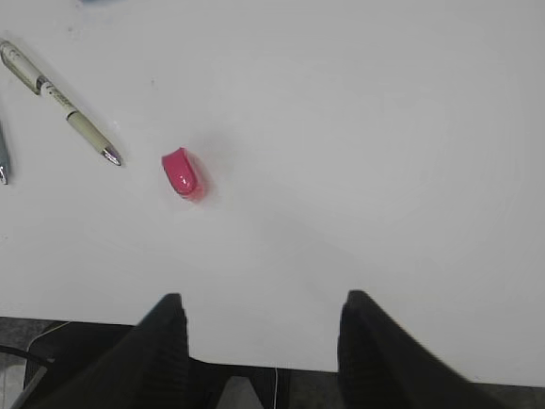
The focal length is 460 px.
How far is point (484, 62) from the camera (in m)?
0.357
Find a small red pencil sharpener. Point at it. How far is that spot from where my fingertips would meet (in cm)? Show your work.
Where the fingertips would meet: pixel (260, 305), depth ~ 12.1 cm
Small red pencil sharpener: pixel (181, 167), depth ~ 33.1 cm
Ahead = object depth - fingertip depth = 33.1 - 12.1 = 21.0 cm
Right of the fingertips ~ -5.9 cm
Down from the fingertips ~ -5.5 cm
Total distance = sqrt(ahead**2 + right**2 + down**2) = sqrt(21.0**2 + (-5.9)**2 + (-5.5)**2) = 22.5 cm
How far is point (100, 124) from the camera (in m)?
0.374
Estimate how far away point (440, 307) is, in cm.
34.8
